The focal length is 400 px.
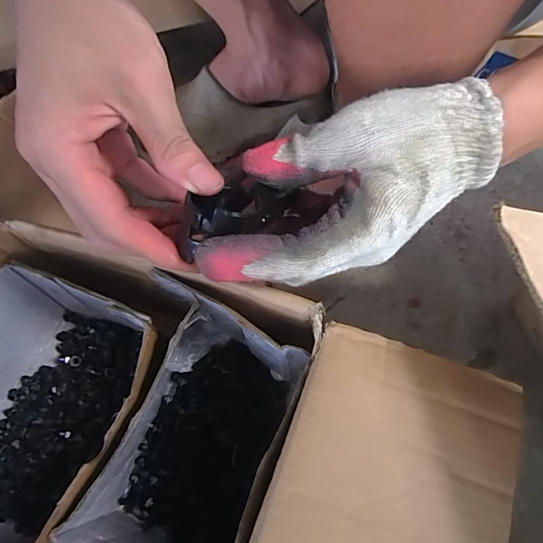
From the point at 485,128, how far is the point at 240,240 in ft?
0.437

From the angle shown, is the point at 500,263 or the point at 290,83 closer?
the point at 500,263

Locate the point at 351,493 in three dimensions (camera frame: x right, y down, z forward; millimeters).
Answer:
(47, 128, 220)

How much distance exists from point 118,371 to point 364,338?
228 mm

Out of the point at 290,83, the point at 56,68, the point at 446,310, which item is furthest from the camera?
the point at 290,83

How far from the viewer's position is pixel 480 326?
1.296ft

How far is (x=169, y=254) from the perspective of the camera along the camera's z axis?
20.6 cm

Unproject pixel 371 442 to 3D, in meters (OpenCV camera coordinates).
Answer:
(0.061, 0.103, 0.231)

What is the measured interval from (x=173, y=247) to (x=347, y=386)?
13.6cm

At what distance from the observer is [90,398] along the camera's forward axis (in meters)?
0.369

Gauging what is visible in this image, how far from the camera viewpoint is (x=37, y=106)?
0.177 meters

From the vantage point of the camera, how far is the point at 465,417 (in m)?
0.234

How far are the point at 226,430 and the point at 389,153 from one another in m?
0.268

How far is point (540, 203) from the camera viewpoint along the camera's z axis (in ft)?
1.546

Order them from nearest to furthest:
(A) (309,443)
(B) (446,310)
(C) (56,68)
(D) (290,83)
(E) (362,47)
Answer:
(C) (56,68) < (E) (362,47) < (A) (309,443) < (B) (446,310) < (D) (290,83)

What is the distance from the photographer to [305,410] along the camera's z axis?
9.51 inches

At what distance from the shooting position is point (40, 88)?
7.00 inches

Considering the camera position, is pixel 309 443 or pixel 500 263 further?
pixel 500 263

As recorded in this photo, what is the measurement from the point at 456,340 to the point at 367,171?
0.272 meters

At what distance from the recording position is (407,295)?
1.405 ft

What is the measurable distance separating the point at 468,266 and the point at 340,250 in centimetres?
31.6

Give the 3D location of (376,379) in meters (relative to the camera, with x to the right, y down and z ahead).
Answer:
(0.069, 0.070, 0.249)

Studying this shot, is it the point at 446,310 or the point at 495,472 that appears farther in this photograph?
the point at 446,310
